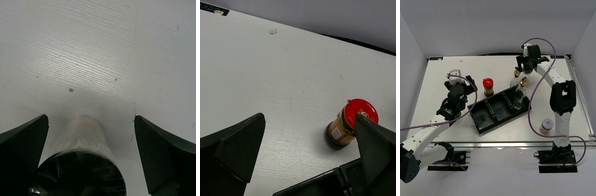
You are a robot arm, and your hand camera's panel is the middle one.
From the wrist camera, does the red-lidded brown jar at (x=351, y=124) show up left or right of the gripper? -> right
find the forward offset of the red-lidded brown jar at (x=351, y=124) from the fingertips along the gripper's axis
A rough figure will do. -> 6 cm
